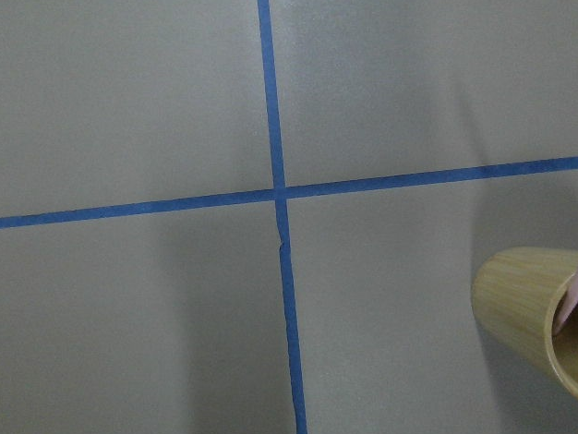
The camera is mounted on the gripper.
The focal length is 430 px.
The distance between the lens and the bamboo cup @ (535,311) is 9.3 inches.
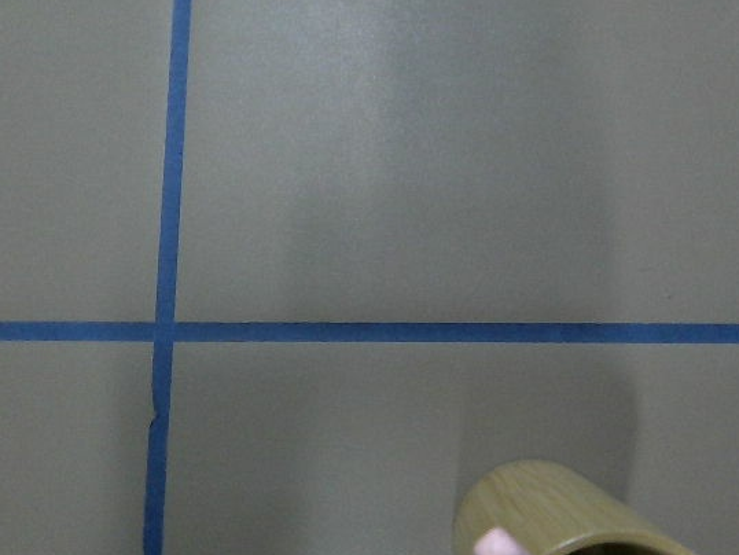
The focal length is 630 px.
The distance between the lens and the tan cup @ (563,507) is 9.2 inches.
